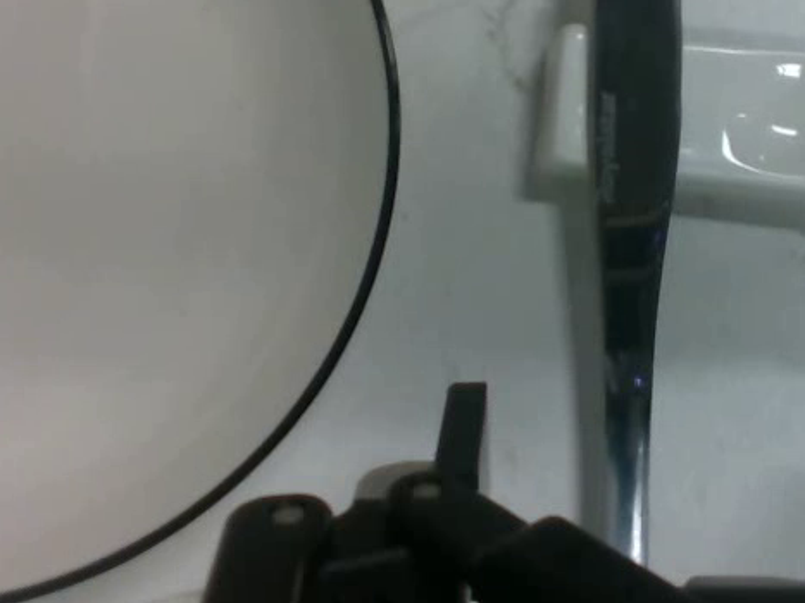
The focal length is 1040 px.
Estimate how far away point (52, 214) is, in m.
0.22
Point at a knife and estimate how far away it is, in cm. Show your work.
Pixel: (638, 28)
Endpoints: (594, 189), (672, 191)
Apparent span = √((672 - 594)² + (191 - 189)²) = 78 px
Actual span ≈ 1.6 cm
Depth = focal length · actual span / apparent span = 1040 · 1.6 / 78 = 21.3 cm
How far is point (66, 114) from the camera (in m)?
0.22
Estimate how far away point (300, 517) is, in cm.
12.1
